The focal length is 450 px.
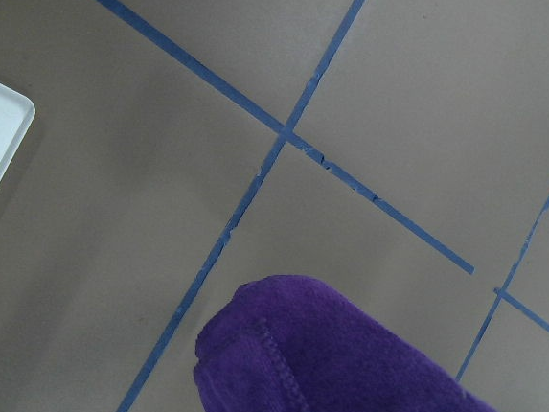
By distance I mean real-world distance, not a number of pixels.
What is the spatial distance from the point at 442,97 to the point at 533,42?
163 mm

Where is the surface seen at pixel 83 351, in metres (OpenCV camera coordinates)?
(-0.156, 0.119, 0.368)

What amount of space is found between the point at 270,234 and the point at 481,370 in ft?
1.302

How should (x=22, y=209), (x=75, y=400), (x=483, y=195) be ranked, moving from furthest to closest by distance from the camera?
(x=483, y=195), (x=75, y=400), (x=22, y=209)

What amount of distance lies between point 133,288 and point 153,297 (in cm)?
1.9

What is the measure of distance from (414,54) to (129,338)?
0.391m

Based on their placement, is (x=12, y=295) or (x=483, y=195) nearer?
(x=12, y=295)

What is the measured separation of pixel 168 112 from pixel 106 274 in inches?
5.53

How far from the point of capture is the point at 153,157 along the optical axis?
1.199 ft

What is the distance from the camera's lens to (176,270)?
39.1cm

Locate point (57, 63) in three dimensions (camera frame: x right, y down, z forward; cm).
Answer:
(-15.6, -10.3, 32.5)

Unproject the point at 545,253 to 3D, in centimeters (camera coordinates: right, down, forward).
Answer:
(38.7, 6.8, 62.5)

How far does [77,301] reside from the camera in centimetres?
35.9

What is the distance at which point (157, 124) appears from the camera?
362mm

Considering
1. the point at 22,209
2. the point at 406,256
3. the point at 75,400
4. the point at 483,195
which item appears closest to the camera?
the point at 22,209

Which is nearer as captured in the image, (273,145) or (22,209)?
(22,209)

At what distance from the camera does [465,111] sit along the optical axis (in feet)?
1.669

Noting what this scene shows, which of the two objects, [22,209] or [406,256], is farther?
[406,256]

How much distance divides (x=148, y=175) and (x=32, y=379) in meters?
0.184

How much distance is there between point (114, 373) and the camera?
382 mm

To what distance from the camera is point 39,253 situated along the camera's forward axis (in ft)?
1.120

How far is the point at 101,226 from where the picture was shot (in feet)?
1.172

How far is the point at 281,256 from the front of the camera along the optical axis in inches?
17.10
